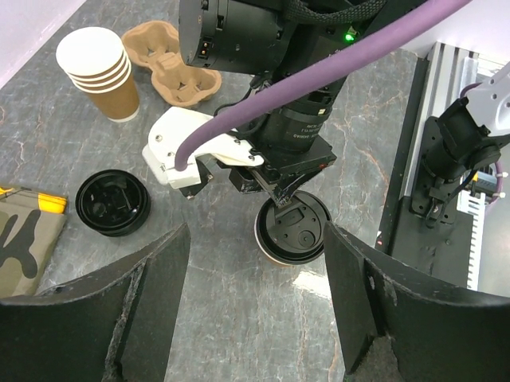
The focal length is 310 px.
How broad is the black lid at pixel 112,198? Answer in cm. 9.5 cm
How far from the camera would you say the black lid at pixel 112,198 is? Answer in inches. 17.3 in
